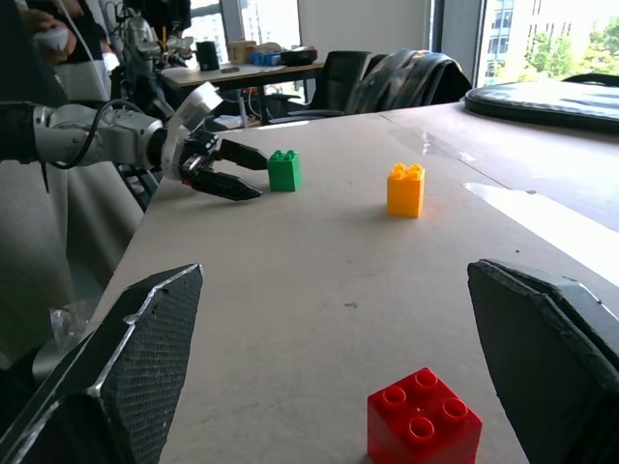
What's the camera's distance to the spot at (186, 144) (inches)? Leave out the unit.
17.0
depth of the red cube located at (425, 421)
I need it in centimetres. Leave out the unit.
13.8
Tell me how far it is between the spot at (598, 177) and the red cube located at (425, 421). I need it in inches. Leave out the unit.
15.6
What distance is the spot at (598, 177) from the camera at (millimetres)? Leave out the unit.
399
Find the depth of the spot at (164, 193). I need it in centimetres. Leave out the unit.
48.7
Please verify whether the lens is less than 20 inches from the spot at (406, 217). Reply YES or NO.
YES.
